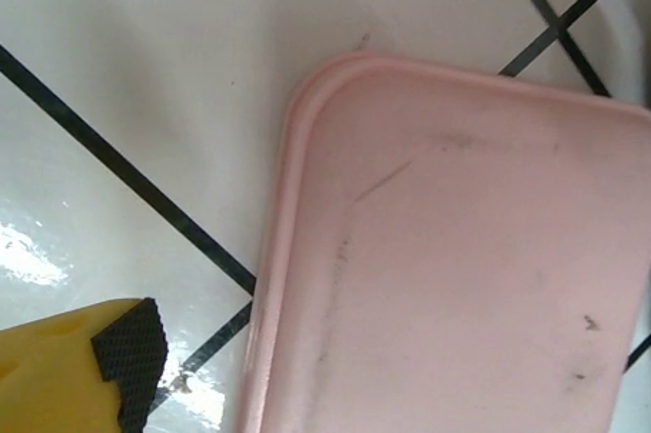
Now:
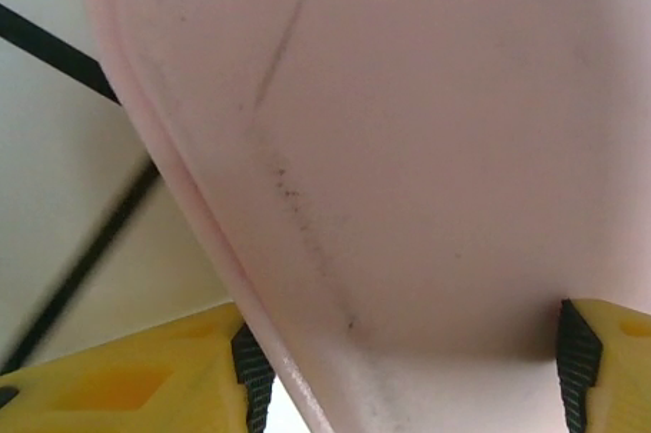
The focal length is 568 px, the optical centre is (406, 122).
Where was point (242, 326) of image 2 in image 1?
on the gripper
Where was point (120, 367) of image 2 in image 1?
on the gripper
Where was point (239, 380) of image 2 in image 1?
on the gripper
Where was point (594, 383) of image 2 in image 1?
on the gripper
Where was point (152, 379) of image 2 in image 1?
on the gripper
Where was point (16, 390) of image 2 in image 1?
on the gripper
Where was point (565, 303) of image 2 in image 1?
on the gripper
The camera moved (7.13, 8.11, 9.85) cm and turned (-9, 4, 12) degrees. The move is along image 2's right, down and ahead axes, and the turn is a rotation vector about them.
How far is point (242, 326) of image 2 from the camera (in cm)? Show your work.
Same point in image 1: it moves with the camera, so can't triangulate
Estimated depth: about 7.9 cm
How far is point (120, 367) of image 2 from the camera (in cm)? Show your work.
Same point in image 1: it moves with the camera, so can't triangulate
Estimated depth: about 7.0 cm
